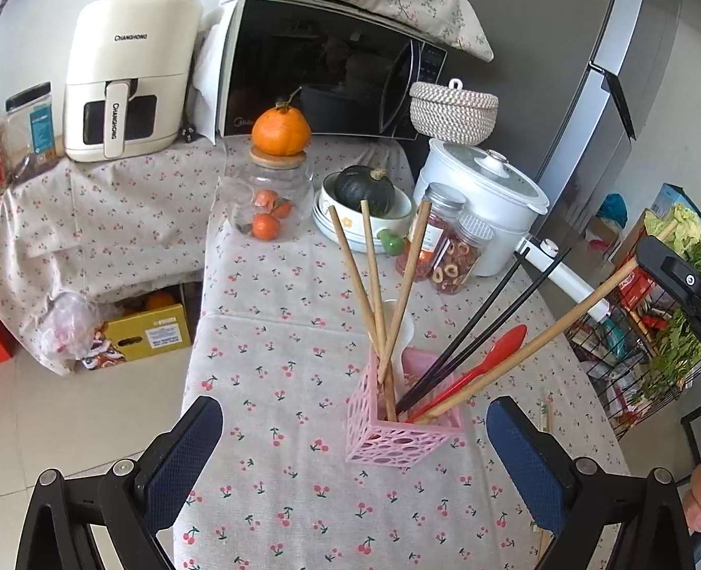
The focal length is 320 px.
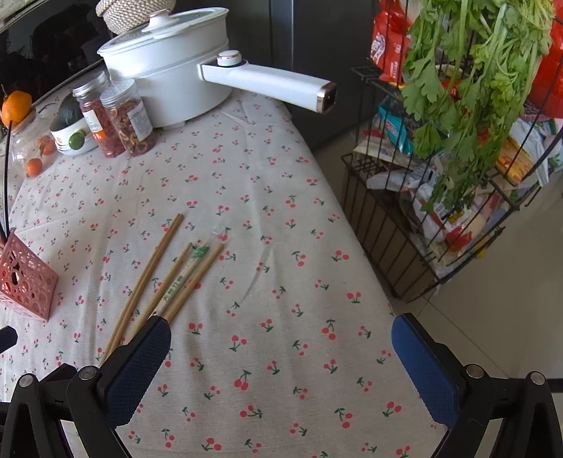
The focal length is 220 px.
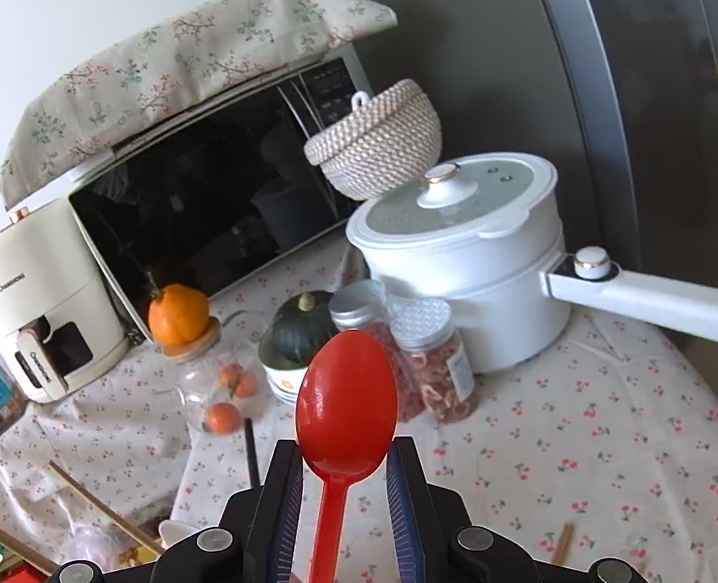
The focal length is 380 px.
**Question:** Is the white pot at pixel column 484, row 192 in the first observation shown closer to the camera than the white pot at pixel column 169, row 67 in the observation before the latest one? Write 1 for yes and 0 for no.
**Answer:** 0

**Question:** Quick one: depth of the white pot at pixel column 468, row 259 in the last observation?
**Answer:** Approximately 15.9 in.

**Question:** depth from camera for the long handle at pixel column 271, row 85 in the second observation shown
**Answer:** Approximately 11.3 in.

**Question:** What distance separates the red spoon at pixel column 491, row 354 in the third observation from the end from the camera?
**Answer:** Approximately 8.5 in.

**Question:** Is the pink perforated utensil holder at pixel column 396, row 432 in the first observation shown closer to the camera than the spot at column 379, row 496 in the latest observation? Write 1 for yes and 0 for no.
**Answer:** 1

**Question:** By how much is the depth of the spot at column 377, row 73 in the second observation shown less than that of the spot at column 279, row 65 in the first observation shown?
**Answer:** 3.8 in.

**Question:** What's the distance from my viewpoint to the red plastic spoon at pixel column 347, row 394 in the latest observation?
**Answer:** Approximately 4.6 in.

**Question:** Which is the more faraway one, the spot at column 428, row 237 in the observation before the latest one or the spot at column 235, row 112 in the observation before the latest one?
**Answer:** The spot at column 235, row 112 in the observation before the latest one.

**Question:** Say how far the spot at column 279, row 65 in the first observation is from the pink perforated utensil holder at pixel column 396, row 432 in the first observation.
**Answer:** Approximately 20.8 in.

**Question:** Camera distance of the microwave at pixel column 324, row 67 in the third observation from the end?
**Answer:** Approximately 18.2 in.

